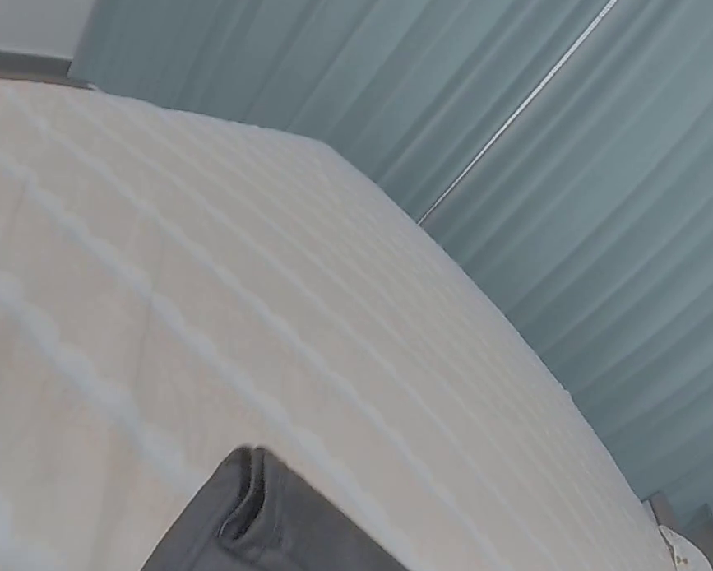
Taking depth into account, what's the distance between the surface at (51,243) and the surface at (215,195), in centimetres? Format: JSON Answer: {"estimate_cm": 21.8}
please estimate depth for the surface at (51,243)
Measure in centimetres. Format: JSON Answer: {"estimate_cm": 20.5}
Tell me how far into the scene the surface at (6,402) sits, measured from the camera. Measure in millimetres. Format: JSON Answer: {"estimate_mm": 121}
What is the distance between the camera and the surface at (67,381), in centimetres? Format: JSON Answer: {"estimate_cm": 14.9}
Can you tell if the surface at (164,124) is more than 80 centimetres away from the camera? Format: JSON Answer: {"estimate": false}
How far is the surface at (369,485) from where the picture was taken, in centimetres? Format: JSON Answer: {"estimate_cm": 24.7}
